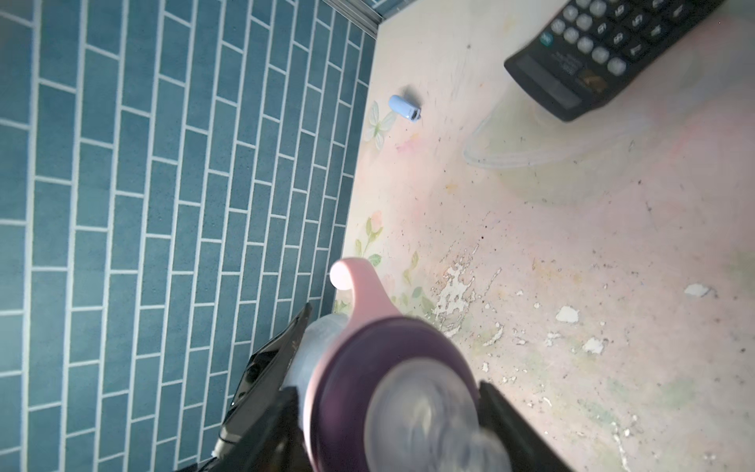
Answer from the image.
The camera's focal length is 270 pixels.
Distance from the fingertips to the calculator seen at (x=604, y=38): 37.8 centimetres.
